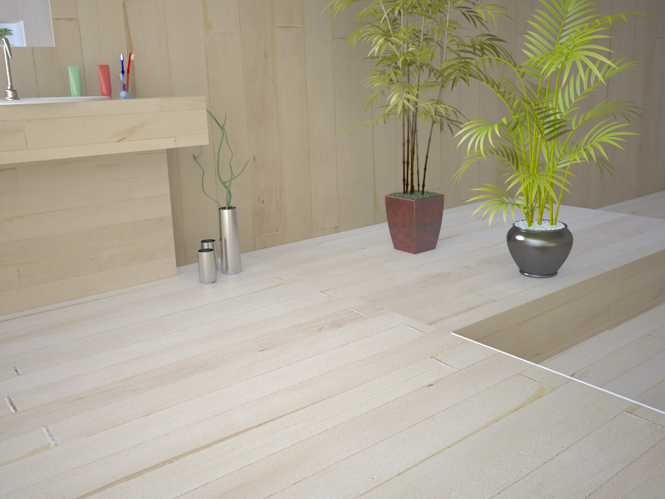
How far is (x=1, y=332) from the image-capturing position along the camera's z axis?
2.18 m

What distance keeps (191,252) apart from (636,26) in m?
4.16

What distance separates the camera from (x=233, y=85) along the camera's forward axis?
2897 mm

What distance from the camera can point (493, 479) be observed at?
1.31 m

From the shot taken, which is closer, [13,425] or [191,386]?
[13,425]

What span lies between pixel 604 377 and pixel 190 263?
5.91 feet

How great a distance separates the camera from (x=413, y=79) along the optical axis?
3.60m

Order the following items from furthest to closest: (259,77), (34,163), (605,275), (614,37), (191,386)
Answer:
1. (614,37)
2. (259,77)
3. (605,275)
4. (34,163)
5. (191,386)

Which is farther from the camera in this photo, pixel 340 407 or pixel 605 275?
pixel 605 275

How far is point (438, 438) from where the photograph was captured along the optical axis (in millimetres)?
1464

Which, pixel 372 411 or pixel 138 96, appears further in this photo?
pixel 138 96

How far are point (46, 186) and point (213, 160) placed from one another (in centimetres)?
78

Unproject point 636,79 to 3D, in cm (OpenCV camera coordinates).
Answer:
(251, -140, 514)

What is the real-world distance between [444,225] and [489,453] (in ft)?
7.32

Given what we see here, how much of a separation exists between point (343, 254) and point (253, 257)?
0.43 metres

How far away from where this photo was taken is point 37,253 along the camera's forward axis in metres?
2.38

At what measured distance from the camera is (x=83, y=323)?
224 cm

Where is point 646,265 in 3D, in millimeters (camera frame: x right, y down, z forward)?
(1398, 71, 2828)

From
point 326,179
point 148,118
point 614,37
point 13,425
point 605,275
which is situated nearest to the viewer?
point 13,425

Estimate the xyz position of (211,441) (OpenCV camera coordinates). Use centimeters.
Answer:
(-28, 44, 148)

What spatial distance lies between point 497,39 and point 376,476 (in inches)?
85.8

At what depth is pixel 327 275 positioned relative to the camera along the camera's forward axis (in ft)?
8.83

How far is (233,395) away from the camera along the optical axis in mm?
1690
